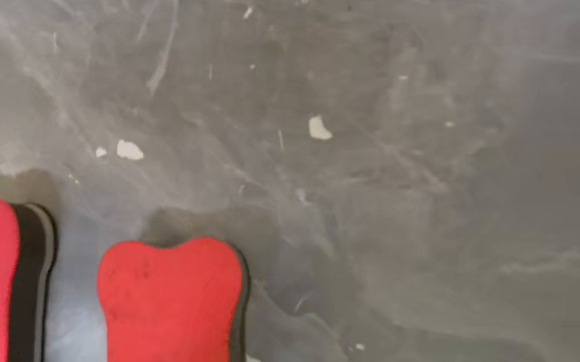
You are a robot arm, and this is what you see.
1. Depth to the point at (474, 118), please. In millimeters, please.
129 mm.
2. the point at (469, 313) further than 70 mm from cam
Yes.
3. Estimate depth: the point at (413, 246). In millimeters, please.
124 mm.
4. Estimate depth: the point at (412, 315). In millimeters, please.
122 mm.
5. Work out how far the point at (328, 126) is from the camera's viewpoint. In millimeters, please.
129 mm.
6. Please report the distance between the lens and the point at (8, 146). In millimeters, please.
130 mm.
